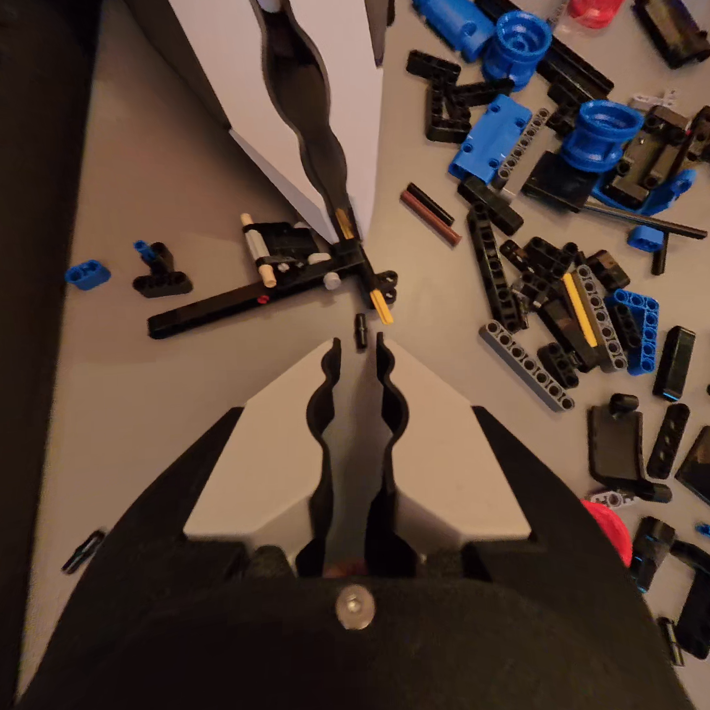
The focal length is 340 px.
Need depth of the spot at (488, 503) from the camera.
about 6.7cm

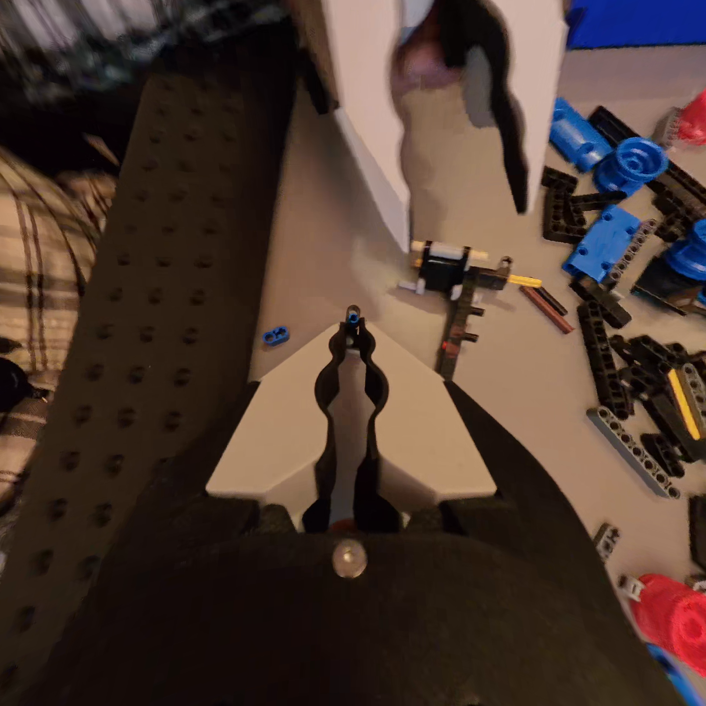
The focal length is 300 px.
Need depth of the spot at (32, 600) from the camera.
about 12.9cm

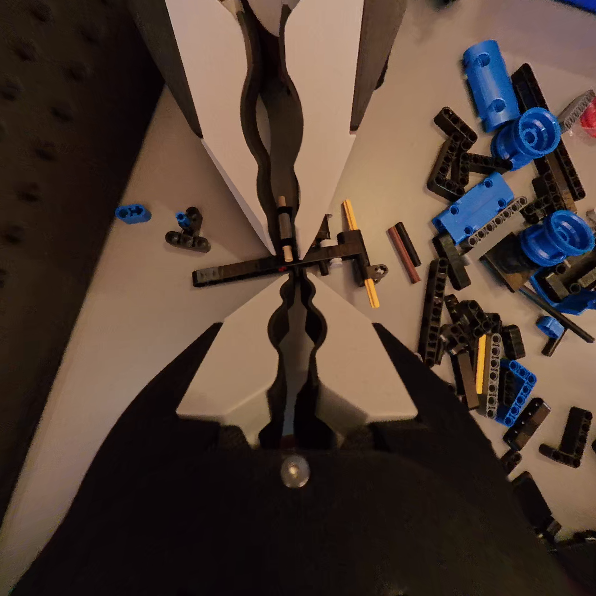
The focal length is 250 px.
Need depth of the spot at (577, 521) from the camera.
about 17.4cm

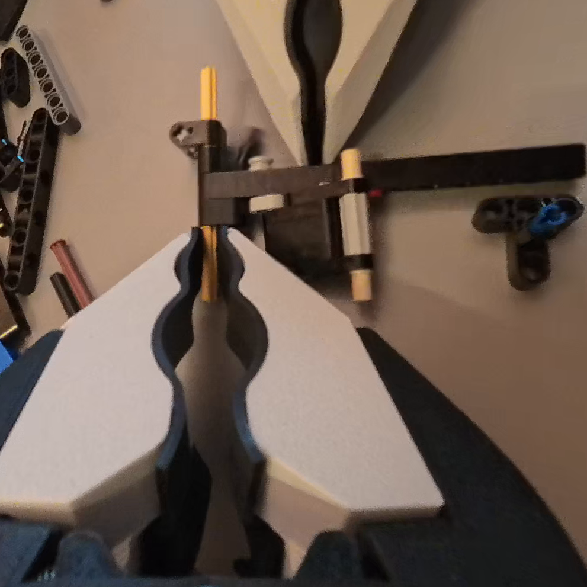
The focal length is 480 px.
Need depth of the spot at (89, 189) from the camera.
about 16.4cm

